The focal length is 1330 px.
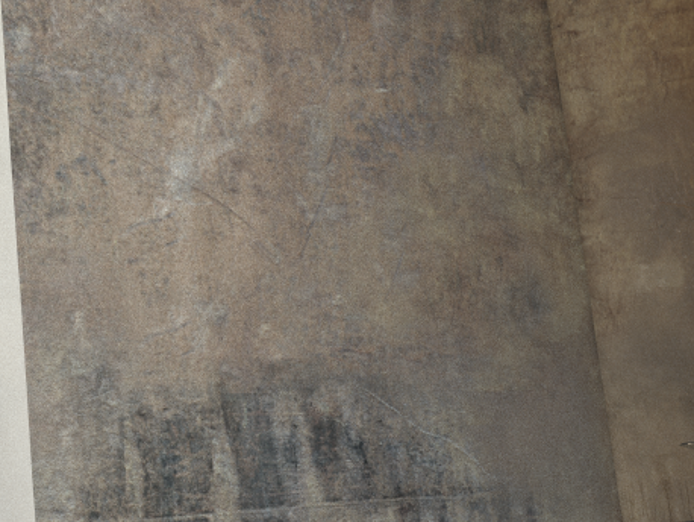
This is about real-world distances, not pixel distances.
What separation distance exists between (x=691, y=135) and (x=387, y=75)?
209cm

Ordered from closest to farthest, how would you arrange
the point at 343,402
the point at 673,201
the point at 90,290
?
the point at 90,290, the point at 343,402, the point at 673,201

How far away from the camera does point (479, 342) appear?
821 cm

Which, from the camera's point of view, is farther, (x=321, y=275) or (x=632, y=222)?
(x=632, y=222)

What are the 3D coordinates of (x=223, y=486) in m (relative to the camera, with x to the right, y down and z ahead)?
(-0.65, 1.19, 7.01)

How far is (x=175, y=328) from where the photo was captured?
279 inches

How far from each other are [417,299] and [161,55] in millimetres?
2067

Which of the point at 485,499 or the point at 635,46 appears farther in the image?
the point at 635,46

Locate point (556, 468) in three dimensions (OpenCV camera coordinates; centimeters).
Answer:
(132, 130, 829)

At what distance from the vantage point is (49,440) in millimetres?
6563

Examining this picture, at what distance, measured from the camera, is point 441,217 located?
8303mm

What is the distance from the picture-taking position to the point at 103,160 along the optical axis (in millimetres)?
7132

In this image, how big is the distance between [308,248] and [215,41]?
1.29m

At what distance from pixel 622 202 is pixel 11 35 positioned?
13.3 ft

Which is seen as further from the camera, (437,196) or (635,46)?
(635,46)

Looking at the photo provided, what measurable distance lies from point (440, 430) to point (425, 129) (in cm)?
191

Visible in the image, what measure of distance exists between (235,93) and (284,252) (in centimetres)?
96

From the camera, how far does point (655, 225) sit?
8708 millimetres

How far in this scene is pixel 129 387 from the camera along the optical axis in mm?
6868

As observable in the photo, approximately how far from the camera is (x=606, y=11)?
9112mm

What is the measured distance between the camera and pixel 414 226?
817 centimetres

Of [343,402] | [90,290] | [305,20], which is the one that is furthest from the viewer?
[305,20]

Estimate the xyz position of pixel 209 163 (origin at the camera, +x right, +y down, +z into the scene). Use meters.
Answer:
(-0.76, -0.54, 7.49)
